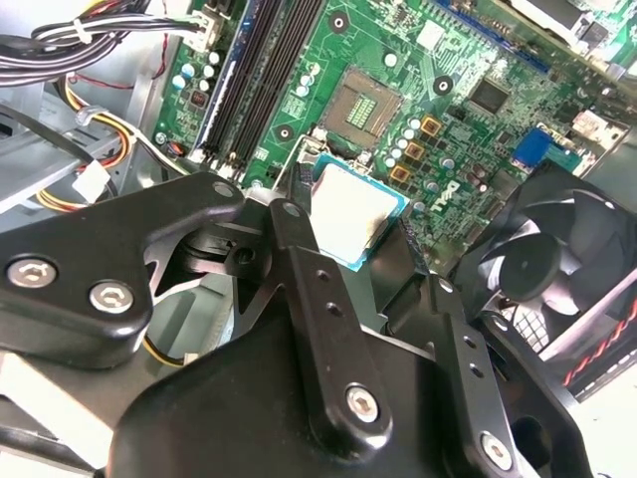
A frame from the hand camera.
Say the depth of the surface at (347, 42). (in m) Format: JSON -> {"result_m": 0.237}
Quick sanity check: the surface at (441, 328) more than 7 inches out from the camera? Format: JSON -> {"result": false}
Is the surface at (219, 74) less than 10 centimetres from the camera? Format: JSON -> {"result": false}
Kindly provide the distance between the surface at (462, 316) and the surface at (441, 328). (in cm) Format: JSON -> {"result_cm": 1.2}
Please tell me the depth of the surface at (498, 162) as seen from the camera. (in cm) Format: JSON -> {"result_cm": 26.8}
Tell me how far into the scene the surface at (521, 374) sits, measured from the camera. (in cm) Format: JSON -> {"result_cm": 10.2}
